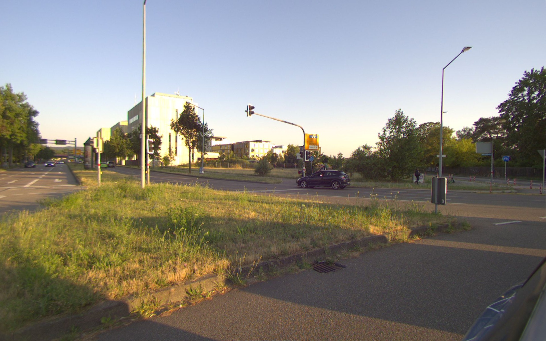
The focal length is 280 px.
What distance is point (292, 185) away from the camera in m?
24.6

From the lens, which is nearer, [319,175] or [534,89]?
[319,175]

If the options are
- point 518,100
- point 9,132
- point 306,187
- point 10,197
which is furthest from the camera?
point 518,100

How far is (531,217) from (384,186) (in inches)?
536

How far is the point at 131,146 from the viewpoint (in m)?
75.8

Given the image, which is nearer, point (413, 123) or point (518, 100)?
point (413, 123)

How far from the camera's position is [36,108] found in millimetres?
49104

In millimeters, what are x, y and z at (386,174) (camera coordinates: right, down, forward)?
(13823, 867, 33474)

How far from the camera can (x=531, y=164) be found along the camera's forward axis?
52365 mm

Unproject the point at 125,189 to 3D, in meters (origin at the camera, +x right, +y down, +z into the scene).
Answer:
(-6.42, 0.93, 12.58)

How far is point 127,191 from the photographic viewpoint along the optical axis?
12475 millimetres

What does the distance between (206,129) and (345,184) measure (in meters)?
30.5

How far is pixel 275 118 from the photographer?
78.3ft

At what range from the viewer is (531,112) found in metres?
49.9

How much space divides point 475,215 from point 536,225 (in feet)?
5.53

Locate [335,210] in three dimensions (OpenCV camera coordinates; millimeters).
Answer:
(1929, 1207, 8268)

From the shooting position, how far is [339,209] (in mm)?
8328

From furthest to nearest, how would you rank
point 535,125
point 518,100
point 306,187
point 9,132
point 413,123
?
point 518,100 → point 535,125 → point 9,132 → point 413,123 → point 306,187

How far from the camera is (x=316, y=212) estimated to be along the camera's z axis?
7781 millimetres

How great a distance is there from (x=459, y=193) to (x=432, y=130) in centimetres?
6748

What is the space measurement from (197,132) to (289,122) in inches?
1009

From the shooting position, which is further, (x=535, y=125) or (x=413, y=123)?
(x=535, y=125)

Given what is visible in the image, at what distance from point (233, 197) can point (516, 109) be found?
209 ft
